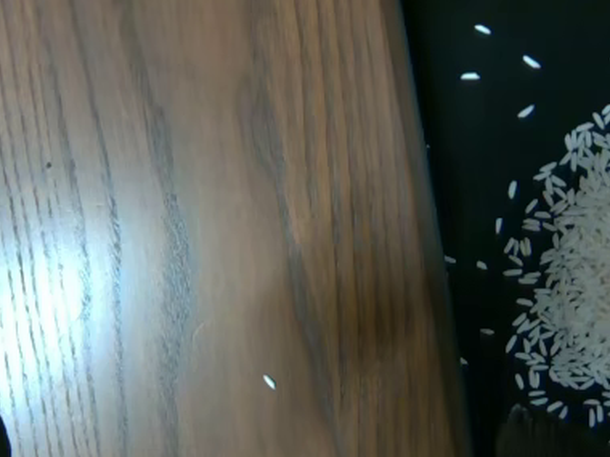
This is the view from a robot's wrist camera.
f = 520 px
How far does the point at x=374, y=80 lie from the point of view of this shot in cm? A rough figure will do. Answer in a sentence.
Its depth is about 20 cm.
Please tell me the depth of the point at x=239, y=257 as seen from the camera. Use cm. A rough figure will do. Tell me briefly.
Close to 20 cm.
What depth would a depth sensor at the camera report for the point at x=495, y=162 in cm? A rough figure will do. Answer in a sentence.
Its depth is about 20 cm.
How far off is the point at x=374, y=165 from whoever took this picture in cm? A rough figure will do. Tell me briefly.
About 20 cm from the camera.
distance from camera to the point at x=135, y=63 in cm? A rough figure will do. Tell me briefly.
Maybe 20 cm.
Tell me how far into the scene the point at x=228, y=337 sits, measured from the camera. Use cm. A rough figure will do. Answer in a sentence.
The point at x=228, y=337 sits about 20 cm away.
